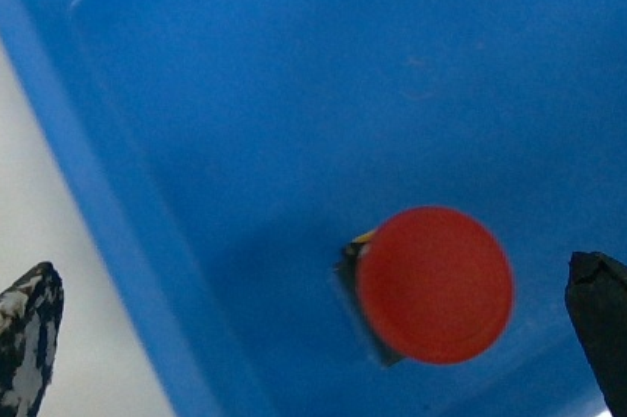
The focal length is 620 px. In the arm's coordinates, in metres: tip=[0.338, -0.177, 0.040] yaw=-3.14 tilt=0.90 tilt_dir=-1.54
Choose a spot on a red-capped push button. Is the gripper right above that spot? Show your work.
Red-capped push button: pixel (434, 285)
Going straight down, the gripper lands at: (311, 333)
Error right in the picture: about 0.028 m
Error up in the picture: about 0.005 m
Picture right, in the arm's axes = (cos(yaw), sin(yaw)) = (cos(-3.14), sin(-3.14)) = (-1.000, -0.002)
Picture up, in the arm's axes = (-sin(yaw), cos(yaw)) = (0.002, -1.000)
Move = error right * picture right + error up * picture up = 0.028 * (-1.000, -0.002) + 0.005 * (0.002, -1.000) = (-0.028, -0.005) m
Target = tip + move = (0.338, -0.177) + (-0.028, -0.005) = (0.310, -0.182) m
Length of the move = sqrt((-0.028)^2 + (-0.005)^2) = 0.028 m
Lined up (within 0.02 m)? 0.028 >= 0.02, so no
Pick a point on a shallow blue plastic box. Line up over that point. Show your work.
Shallow blue plastic box: pixel (149, 205)
Going straight down, the gripper lands at: (311, 333)
Error right in the picture: about -0.058 m
Error up in the picture: about 0.046 m
Picture right, in the arm's axes = (cos(yaw), sin(yaw)) = (cos(-3.14), sin(-3.14)) = (-1.000, -0.002)
Picture up, in the arm's axes = (-sin(yaw), cos(yaw)) = (0.002, -1.000)
Move = error right * picture right + error up * picture up = -0.058 * (-1.000, -0.002) + 0.046 * (0.002, -1.000) = (0.058, -0.046) m
Target = tip + move = (0.338, -0.177) + (0.058, -0.046) = (0.396, -0.223) m
Length of the move = sqrt(0.058^2 + (-0.046)^2) = 0.074 m
Lined up already (within 0.02 m)? 0.074 >= 0.02, so no
